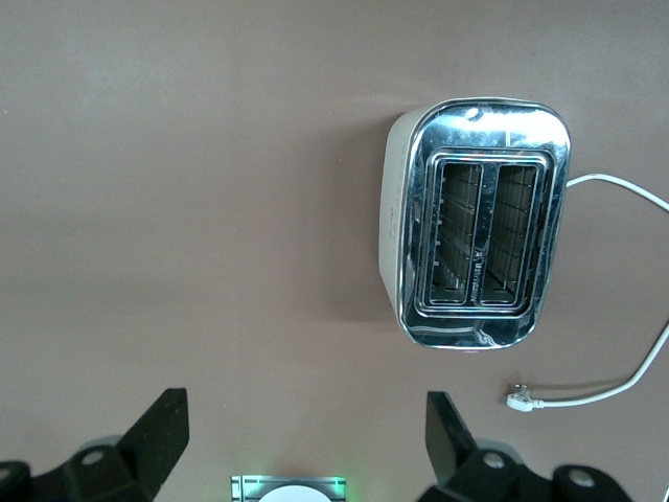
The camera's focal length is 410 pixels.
**Question:** how far away is the toaster located at (475, 225) from the camera in this shot
In metres, please. Answer in a sentence.
**Answer:** The z-distance from the camera to the toaster located at (475, 225) is 0.385 m.

**Question:** How far off is the spot at (179, 335) from the toaster located at (475, 225), in metres? Answer in a sentence.
**Answer:** The distance from the toaster located at (475, 225) to the spot at (179, 335) is 0.457 m.

**Question:** What's the depth of the spot at (600, 213) in this frame, in metres? Answer in a sentence.
**Answer:** Relative to the camera, the spot at (600, 213) sits at a depth of 0.570 m.

**Question:** Okay, the spot at (120, 182) versus the spot at (515, 173): which one's closer to the camera? Answer in a sentence.
**Answer:** Between the spot at (120, 182) and the spot at (515, 173), the one more in the foreground is the spot at (515, 173).

**Question:** Tell me how far into the scene the spot at (174, 357) sits, measured from the camera. In metres, please. Answer in a sentence.
**Answer:** Measured from the camera, the spot at (174, 357) is 0.618 m away.

